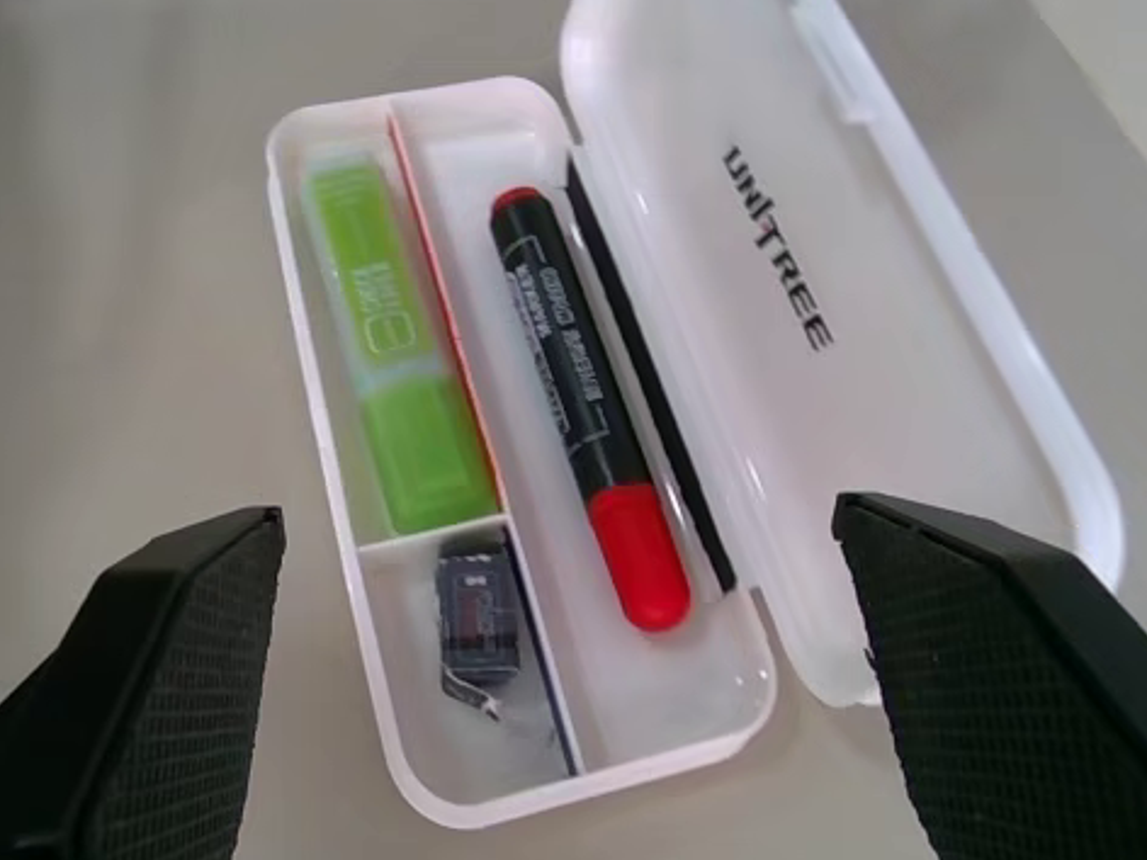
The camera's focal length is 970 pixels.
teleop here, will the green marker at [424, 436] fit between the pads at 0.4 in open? no
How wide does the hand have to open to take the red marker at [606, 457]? around 0.7 in
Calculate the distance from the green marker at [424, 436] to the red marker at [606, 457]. around 1.7 in
